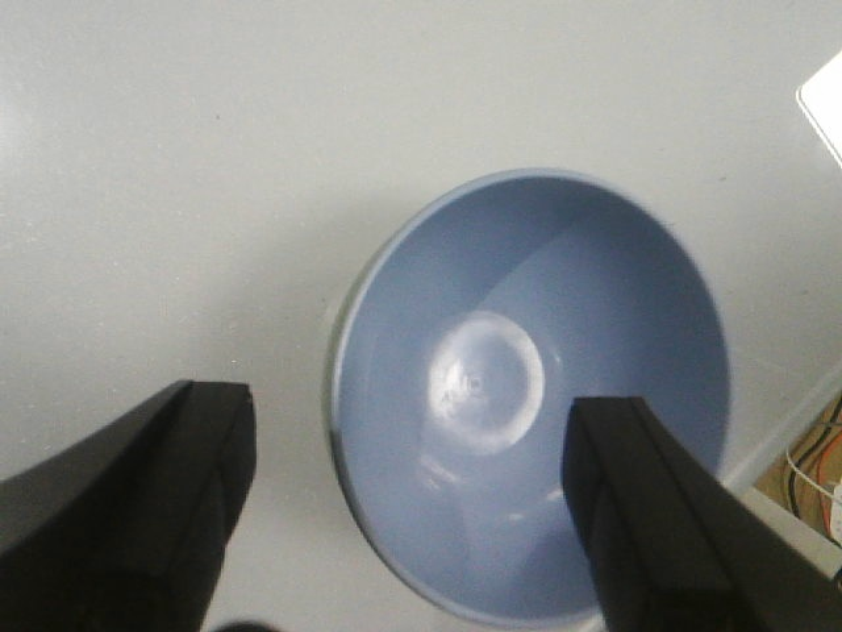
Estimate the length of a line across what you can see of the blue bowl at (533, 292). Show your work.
Physical span ≈ 13.3 cm
Edge pixels: (384, 559), (658, 224)
Apparent span = √((658 - 384)² + (559 - 224)²) = 433 px
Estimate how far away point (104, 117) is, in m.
0.232
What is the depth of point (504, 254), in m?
0.229
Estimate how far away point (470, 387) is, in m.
0.238
